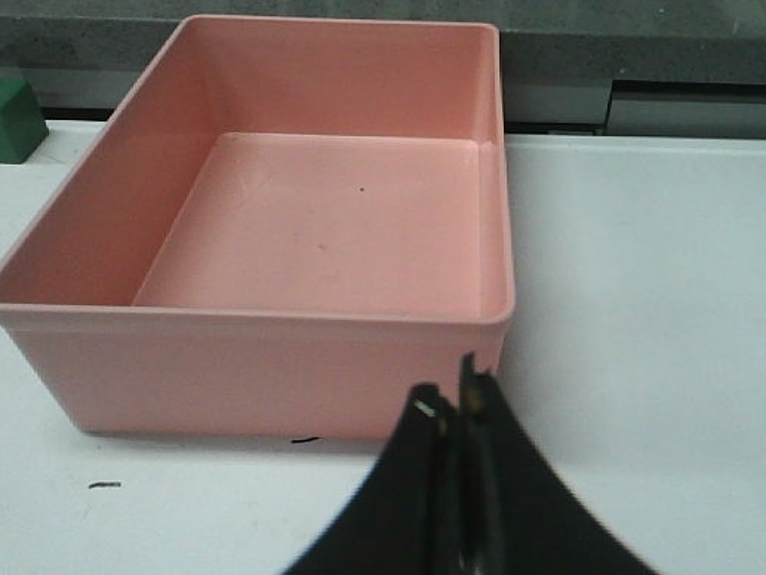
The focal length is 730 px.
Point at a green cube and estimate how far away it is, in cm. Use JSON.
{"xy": [11, 129], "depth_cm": 56.6}
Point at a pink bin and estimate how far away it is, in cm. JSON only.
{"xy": [271, 251], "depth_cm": 49.8}
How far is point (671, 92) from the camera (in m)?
0.61
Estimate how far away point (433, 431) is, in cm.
9.5
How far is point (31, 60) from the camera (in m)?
0.60
